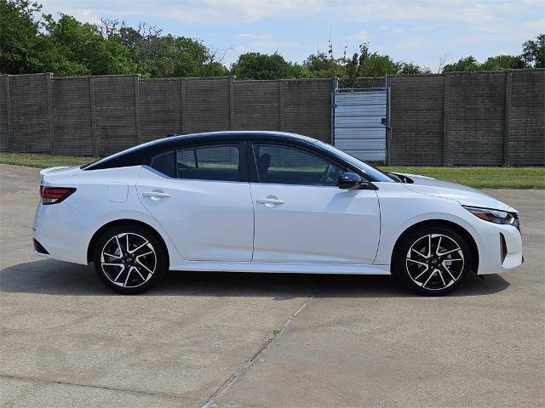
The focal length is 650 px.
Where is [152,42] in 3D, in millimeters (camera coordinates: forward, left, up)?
(51688, 9654, 12997)

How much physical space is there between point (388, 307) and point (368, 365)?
137cm

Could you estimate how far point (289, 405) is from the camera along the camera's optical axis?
151 inches

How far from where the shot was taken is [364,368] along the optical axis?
14.4ft

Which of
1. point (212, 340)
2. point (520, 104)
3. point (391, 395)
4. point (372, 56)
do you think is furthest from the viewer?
point (372, 56)

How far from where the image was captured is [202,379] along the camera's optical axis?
4223 mm

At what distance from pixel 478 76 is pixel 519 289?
15.2 meters

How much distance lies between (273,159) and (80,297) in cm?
228

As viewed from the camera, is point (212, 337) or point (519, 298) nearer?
point (212, 337)

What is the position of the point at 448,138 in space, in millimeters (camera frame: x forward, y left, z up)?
(20438, -5571, 2064)

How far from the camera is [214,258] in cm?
615

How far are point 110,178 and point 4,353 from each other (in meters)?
2.09

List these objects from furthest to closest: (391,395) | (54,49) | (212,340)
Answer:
(54,49), (212,340), (391,395)

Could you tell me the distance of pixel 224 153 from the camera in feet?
20.7

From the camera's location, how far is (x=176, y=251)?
20.1 feet

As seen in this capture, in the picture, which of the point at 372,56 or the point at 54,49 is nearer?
the point at 54,49

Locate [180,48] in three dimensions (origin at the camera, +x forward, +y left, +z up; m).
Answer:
(52.75, 7.49, 12.71)

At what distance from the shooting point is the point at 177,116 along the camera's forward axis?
2269 centimetres

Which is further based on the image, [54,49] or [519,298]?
[54,49]

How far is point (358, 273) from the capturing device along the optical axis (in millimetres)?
6098

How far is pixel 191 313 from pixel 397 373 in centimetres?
204

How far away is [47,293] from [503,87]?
56.5 feet

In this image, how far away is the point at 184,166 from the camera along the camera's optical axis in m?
6.28
